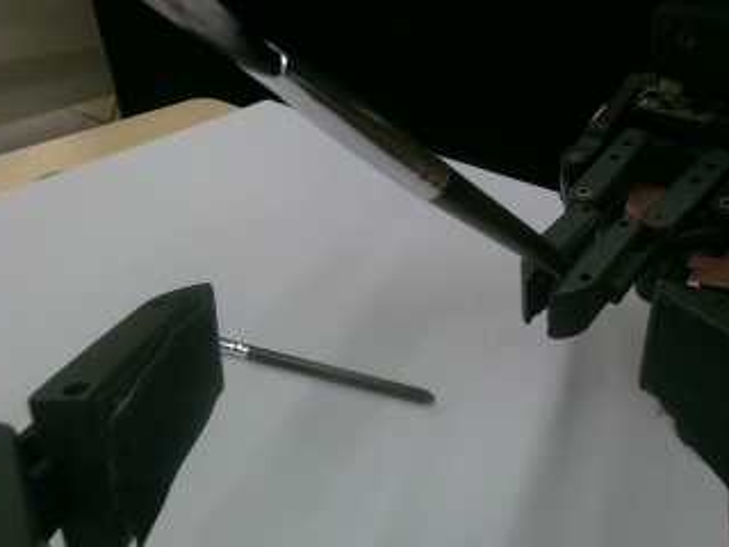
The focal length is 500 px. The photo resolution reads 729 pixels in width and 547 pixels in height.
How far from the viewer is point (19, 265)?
311mm

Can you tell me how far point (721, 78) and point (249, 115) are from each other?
1.532ft

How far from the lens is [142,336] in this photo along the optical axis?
0.232ft

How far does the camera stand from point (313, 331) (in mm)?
294

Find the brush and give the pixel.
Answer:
[390,137]

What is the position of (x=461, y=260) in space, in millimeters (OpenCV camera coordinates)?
(73, -10, 370)

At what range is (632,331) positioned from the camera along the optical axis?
0.326 metres

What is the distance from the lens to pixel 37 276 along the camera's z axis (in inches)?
11.99

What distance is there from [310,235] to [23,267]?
0.600 feet

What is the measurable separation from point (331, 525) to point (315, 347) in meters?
0.102

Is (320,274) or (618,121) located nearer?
(618,121)

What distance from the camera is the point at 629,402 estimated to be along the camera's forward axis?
276mm

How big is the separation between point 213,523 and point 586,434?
0.186m

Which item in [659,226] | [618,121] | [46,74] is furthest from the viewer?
[46,74]

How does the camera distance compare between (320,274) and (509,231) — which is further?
(320,274)

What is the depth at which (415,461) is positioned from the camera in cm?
23.3

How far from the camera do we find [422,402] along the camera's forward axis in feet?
0.853

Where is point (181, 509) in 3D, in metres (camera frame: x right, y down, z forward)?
(-0.075, 0.096, 0.203)
